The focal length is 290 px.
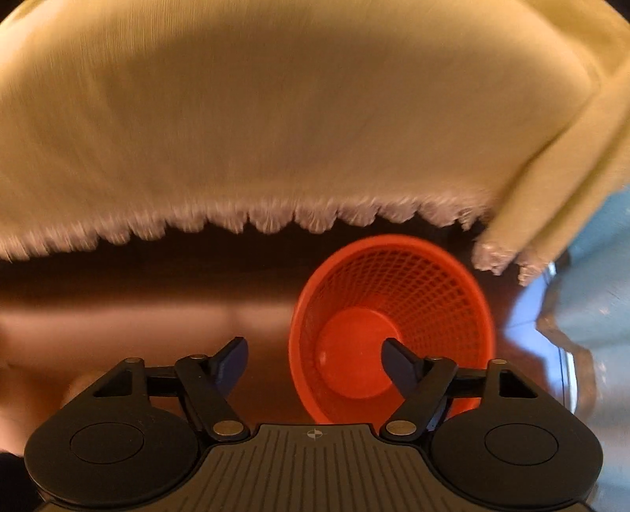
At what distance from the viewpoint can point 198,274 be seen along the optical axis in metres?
0.372

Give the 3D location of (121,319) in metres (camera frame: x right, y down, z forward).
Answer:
(-0.269, 0.070, 0.354)

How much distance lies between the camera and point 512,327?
1.307 ft

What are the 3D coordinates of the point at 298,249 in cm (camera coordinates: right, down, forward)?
(-1.6, -2.7, 37.7)

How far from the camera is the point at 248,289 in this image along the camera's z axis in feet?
1.219

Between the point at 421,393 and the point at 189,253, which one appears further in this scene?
the point at 189,253

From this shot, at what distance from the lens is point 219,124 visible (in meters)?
0.189

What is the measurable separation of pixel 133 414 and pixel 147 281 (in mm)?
367

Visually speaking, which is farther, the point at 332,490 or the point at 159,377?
the point at 159,377

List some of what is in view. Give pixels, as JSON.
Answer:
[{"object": "red mesh basket", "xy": [394, 315]}, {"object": "round orange mesh basket", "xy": [394, 276]}]

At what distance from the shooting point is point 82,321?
13.56 inches

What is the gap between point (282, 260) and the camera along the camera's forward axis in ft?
1.233

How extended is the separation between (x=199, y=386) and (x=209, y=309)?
312mm

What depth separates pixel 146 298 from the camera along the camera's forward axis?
364 mm

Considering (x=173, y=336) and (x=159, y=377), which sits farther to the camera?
(x=173, y=336)

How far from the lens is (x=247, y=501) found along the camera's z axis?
3.6 cm

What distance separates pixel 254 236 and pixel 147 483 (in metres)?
0.358

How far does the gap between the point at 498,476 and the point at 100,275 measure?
1.581 ft
